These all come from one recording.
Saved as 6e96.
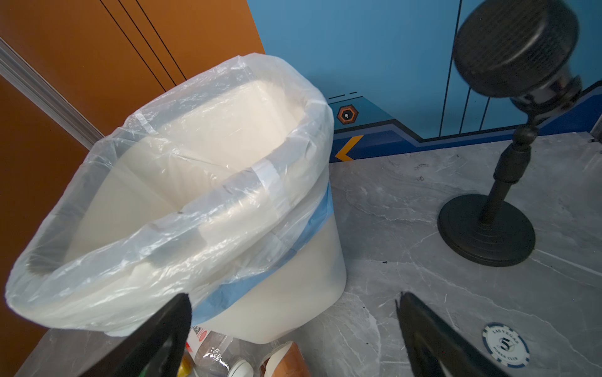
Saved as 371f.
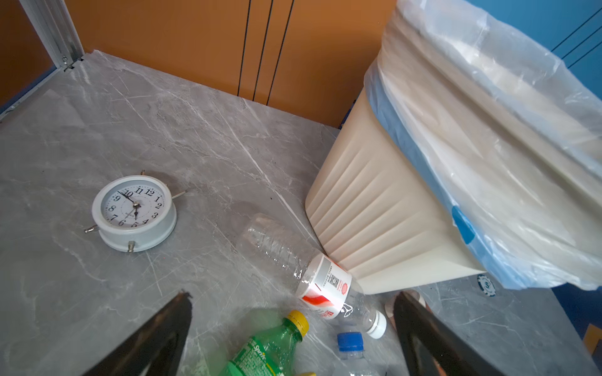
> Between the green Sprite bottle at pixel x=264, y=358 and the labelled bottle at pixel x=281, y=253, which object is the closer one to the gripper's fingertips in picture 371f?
The green Sprite bottle.
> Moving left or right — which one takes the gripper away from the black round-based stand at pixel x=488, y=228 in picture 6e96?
Left.
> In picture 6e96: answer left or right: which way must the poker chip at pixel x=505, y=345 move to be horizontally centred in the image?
Left.
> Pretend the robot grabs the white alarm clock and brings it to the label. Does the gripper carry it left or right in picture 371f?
Right.
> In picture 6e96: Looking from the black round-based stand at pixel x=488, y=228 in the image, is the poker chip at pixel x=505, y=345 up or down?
Down.
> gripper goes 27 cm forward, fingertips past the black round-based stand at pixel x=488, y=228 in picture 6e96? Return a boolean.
True
